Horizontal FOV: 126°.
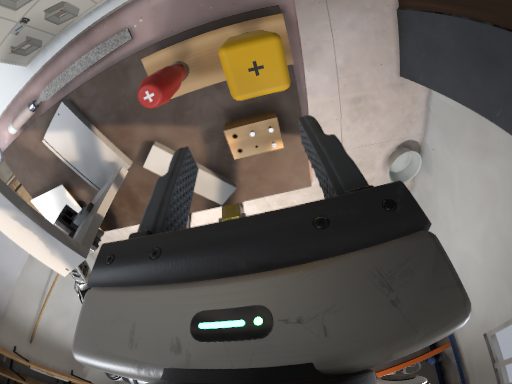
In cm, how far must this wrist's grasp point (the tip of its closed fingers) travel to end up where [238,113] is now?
25.8

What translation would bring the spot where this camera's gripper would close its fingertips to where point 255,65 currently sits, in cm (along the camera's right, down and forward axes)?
(0.7, -4.9, -1.7)

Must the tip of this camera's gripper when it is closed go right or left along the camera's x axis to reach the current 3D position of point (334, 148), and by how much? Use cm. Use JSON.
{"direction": "right", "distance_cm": 4.4}

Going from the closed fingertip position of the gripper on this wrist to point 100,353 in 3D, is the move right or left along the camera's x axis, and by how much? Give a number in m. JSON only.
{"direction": "left", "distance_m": 0.035}

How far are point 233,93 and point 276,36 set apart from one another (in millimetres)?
48

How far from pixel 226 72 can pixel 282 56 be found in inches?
1.48

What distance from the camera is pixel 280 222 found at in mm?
64

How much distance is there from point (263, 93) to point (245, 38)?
40 millimetres

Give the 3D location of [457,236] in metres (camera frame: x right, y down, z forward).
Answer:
(1.423, 0.314, 1.182)

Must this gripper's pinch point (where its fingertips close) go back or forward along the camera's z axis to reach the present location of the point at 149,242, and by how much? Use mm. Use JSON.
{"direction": "back", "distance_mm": 79}

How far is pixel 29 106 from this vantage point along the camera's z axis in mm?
296

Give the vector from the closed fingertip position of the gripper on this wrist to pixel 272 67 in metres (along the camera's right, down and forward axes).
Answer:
(0.018, -0.048, -0.015)

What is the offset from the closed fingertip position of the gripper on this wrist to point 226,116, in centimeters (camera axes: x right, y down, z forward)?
(-4.4, -10.0, 23.7)

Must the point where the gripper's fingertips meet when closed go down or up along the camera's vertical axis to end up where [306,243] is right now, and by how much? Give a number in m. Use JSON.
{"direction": "down", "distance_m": 0.045}

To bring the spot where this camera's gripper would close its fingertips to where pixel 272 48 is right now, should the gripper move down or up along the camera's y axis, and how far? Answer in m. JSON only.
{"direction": "up", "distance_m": 0.058}

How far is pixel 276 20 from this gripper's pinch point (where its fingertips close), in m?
0.20

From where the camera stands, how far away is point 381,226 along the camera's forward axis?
0.05 meters

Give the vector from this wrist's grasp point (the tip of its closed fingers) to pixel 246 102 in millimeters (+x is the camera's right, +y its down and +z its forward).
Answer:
(-9, -119, 222)

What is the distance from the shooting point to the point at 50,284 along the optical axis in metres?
1.51

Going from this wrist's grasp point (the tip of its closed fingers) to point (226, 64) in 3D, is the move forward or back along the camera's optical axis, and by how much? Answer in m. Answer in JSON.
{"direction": "back", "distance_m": 0.018}
